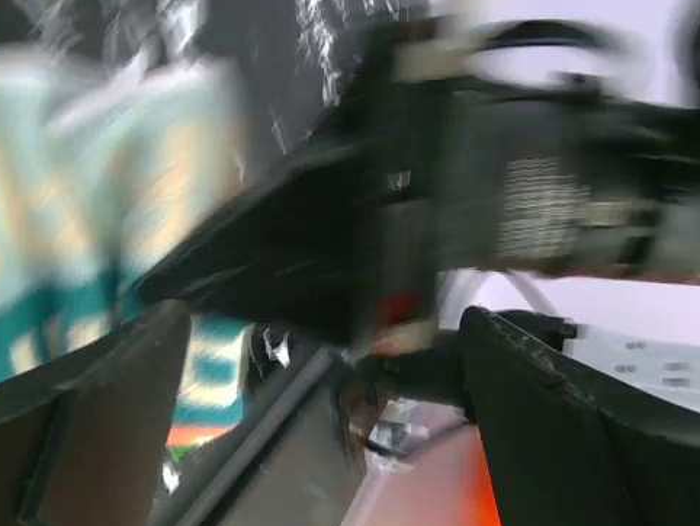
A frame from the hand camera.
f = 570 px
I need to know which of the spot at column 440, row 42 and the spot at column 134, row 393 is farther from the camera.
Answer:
The spot at column 440, row 42.
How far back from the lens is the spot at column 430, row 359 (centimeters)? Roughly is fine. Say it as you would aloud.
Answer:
Forty-five centimetres.
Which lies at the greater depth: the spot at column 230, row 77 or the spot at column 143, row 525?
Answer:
The spot at column 230, row 77.
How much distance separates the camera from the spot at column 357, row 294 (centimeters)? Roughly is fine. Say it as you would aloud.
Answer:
Eighteen centimetres.
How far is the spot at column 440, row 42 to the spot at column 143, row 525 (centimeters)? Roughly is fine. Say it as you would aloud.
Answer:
Thirteen centimetres.
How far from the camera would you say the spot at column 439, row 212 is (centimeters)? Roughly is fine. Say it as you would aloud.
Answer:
Sixteen centimetres.
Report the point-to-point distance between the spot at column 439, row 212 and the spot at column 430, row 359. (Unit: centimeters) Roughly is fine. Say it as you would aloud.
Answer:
Thirty-one centimetres.
